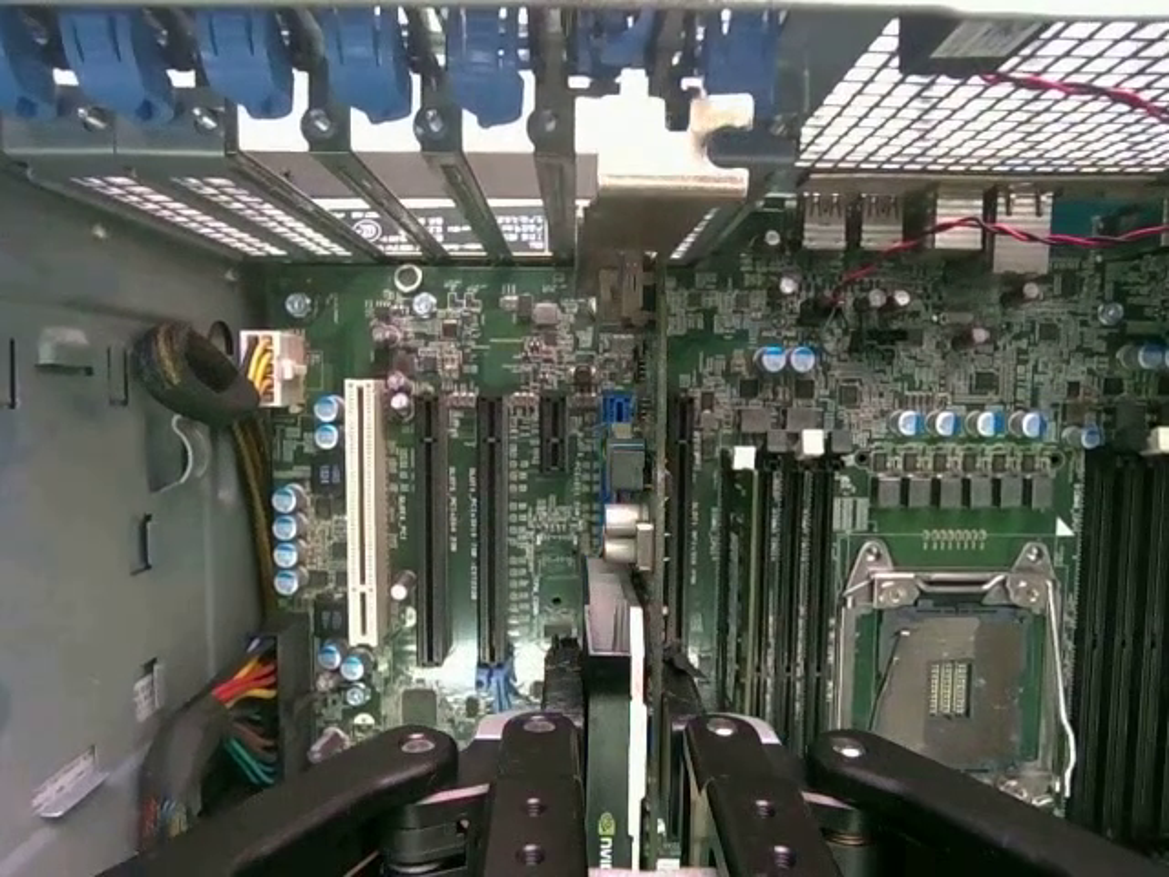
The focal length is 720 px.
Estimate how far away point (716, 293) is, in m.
0.238
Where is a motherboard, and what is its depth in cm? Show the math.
Position in the image: (863, 452)
Opposite edges: (275, 465), (1083, 527)
Span in pixels = sqrt((1083 - 275)^2 + (527 - 465)^2) = 810 px
Physical span: about 27.6 cm
Distance = focal length * physical span / span in pixels = 720 * 27.6 / 810 = 24.5 cm
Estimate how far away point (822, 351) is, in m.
0.239
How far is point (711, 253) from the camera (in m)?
0.236
